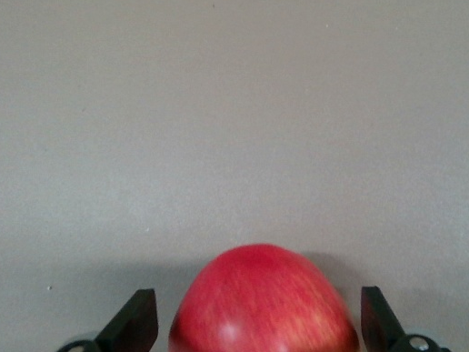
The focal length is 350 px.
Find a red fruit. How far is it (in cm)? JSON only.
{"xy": [261, 318], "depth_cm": 11.9}
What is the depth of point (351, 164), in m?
0.20
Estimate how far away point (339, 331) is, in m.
0.12
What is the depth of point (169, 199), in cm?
21.3
